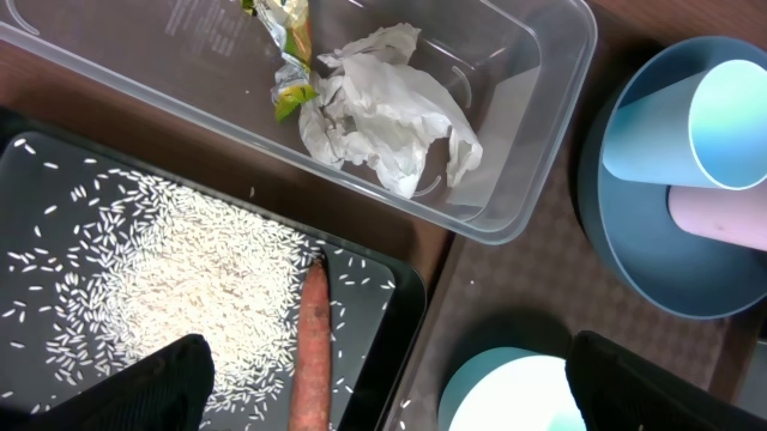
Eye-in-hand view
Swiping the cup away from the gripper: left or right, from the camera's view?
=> right
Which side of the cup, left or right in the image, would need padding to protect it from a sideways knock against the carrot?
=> left
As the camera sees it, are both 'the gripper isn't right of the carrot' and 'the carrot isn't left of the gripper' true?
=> no
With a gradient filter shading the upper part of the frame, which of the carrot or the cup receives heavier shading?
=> the cup
